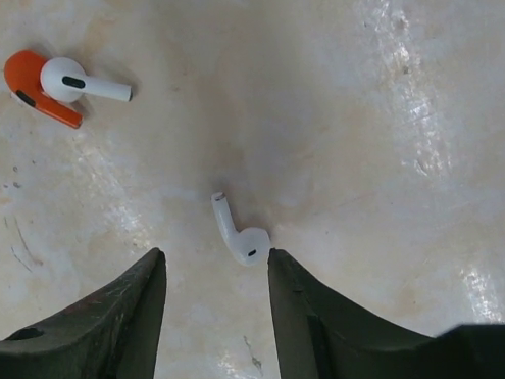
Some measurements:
The left/right gap between the gripper fingers and the orange earbud measures seven centimetres left.
The approach-axis offset between the TCP and the orange earbud is five centimetres.
